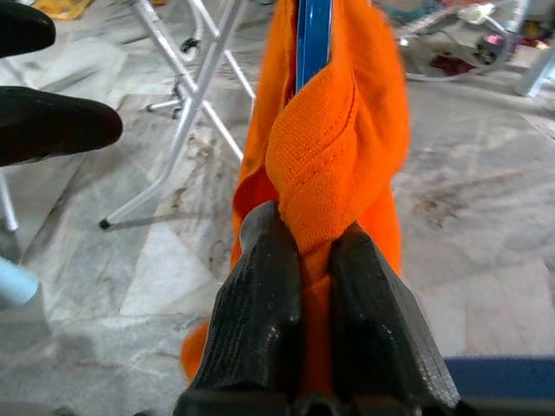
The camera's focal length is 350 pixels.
Camera distance of the point at <82, 191>?
Answer: 1.087 m
Determine whether the point at <36, 98> is positioned farther from the camera than the point at <452, 177>. (yes/no)
Answer: No
How far away does the point at <87, 233> sit from the point where this was shot?
Answer: 0.994 m
From this vantage point, how far off is the point at <212, 77>?
Answer: 0.735 m
How far away from the viewer does the point at <243, 81> sit?
Answer: 1.115 m
Report the depth value at the point at <354, 204>.
Answer: 0.074 m
